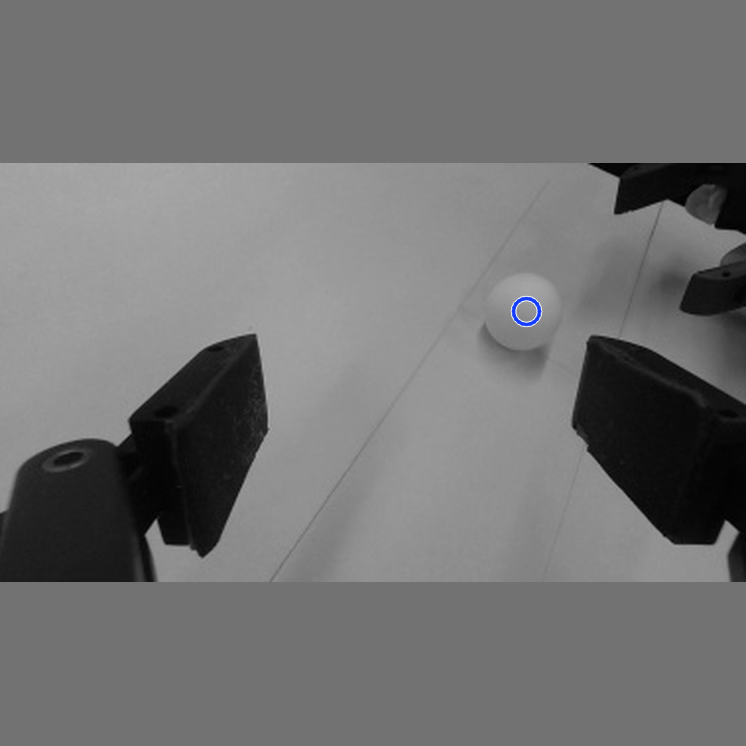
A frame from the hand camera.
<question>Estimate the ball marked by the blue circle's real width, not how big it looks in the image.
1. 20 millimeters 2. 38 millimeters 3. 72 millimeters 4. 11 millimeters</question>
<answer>2. 38 millimeters</answer>
